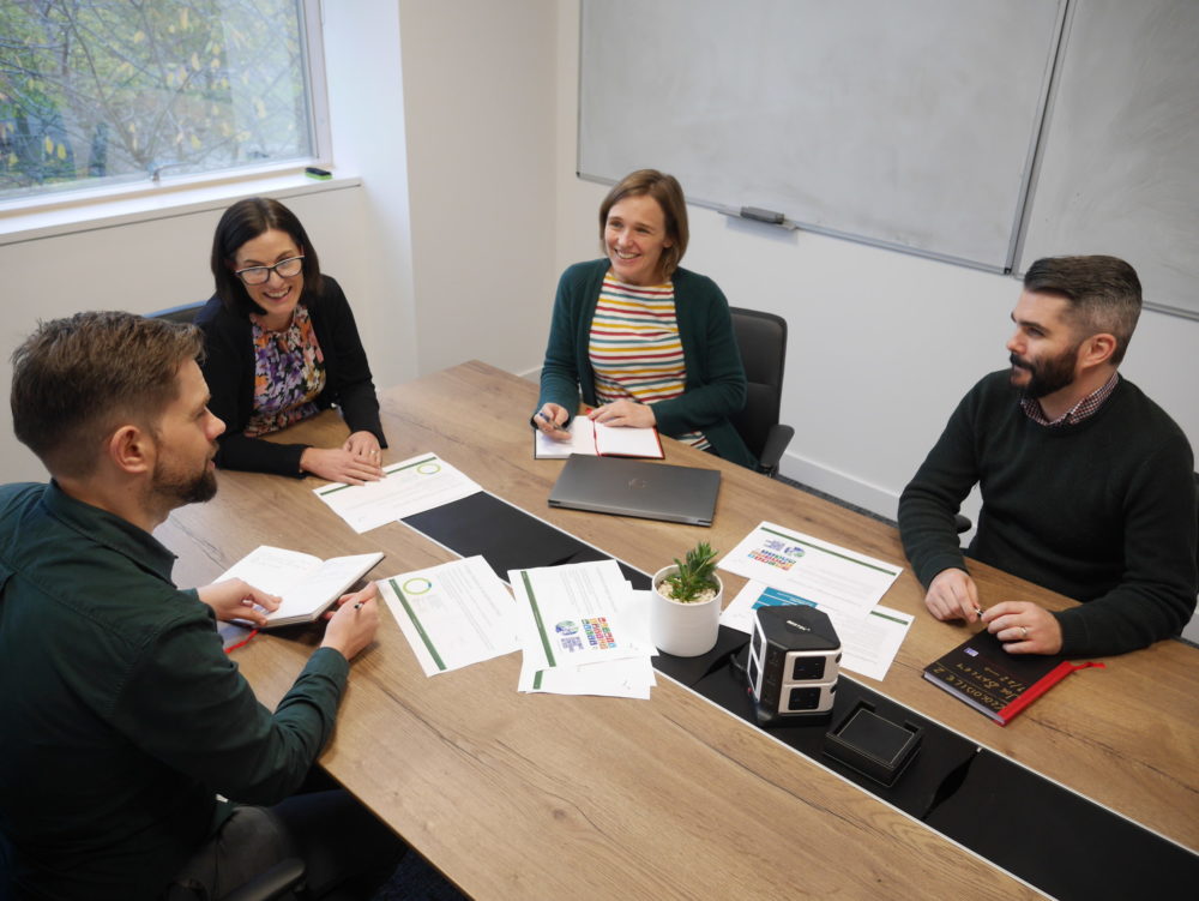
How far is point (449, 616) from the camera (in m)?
1.716
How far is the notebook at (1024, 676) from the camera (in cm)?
160.6
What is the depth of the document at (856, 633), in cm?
172.9
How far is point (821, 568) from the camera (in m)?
1.877
